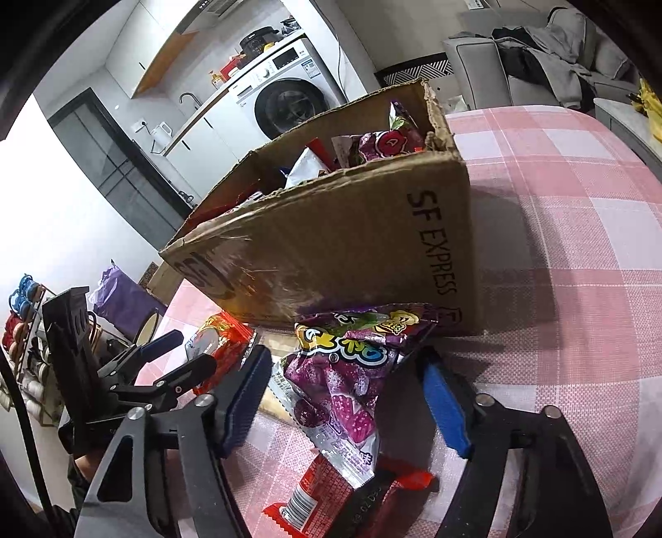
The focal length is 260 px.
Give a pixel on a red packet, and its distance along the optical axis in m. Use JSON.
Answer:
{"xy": [331, 497], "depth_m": 0.093}

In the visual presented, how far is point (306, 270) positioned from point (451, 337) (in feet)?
0.319

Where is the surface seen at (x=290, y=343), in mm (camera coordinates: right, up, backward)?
(-42, -45, -198)

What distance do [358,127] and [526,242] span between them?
178 mm

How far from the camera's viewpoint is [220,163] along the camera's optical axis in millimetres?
2217

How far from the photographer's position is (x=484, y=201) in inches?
7.82

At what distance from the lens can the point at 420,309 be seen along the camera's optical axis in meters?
0.119

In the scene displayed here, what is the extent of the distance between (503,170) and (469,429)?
0.259 metres

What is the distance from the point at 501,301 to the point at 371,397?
0.351ft

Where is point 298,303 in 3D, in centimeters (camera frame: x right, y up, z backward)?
(-2.9, -1.1, -16.3)

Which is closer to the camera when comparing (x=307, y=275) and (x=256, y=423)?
(x=307, y=275)

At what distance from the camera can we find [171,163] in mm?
2314

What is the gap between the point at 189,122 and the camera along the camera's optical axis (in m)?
1.802

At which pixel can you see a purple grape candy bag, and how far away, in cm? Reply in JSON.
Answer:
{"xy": [343, 372], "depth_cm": 10.9}

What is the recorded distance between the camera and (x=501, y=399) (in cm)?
11.1

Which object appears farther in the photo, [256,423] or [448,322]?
[256,423]

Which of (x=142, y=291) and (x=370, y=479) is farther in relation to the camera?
(x=142, y=291)

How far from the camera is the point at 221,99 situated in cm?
157.0

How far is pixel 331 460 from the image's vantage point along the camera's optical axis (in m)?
0.099
